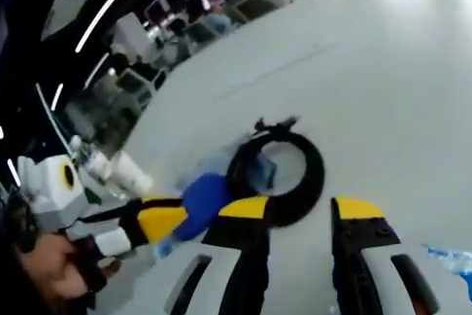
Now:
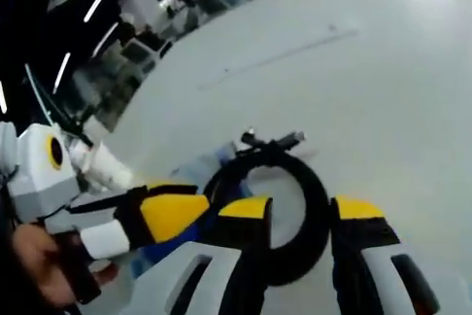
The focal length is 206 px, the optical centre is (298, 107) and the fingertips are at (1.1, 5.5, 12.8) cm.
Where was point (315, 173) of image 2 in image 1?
[316, 149]
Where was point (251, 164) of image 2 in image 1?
[264, 140]
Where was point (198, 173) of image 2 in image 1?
[219, 160]
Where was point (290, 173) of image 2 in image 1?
[295, 145]
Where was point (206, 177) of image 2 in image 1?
[226, 161]
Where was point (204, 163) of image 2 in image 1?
[224, 151]
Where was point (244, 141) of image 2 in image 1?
[256, 128]
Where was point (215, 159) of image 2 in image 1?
[233, 147]
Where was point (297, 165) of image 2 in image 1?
[301, 140]
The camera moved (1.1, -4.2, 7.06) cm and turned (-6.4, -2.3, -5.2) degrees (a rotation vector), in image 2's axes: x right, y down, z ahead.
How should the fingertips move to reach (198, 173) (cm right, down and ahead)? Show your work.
In image 1: (219, 160)
Lens distortion: too large to triangulate
Depth: about 19.2 cm
Right of the camera: about -10.6 cm
Down from the camera: about 7.0 cm
From the fingertips = (right, down, depth) - fingertips = (-10.6, 7.0, 19.2) - (1.1, 5.5, 12.8) = (-11.7, 1.5, 6.4) cm
Between the fingers? no
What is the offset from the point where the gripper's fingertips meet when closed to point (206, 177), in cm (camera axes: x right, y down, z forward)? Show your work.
In image 1: (226, 161)
Lens distortion: too large to triangulate
Depth: about 18.5 cm
Right of the camera: about -9.3 cm
Down from the camera: about 7.1 cm
From the fingertips = (right, down, depth) - fingertips = (-9.3, 7.1, 18.5) - (1.1, 5.5, 12.8) = (-10.4, 1.6, 5.7) cm
Between the fingers? no
